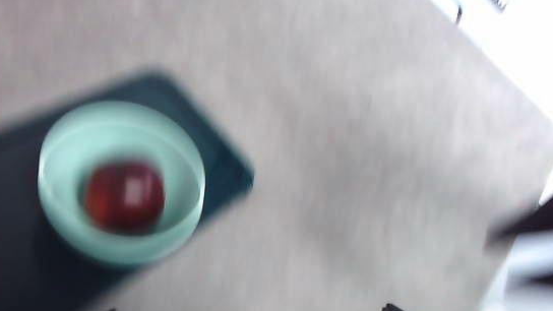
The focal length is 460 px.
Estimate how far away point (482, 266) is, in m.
0.54
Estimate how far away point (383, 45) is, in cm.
69.4
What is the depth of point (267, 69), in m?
0.56
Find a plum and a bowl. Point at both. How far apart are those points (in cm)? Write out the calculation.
Plum: pixel (124, 197), depth ~ 35.4 cm
Bowl: pixel (179, 214), depth ~ 37.8 cm
Gap across the image ~ 4.0 cm
Depth gap = 37.8 - 35.4 = 2.4 cm
Total distance = sqrt(gap across the image**2 + depth gap**2) = sqrt(4.0**2 + 2.4**2) = 4.7 cm
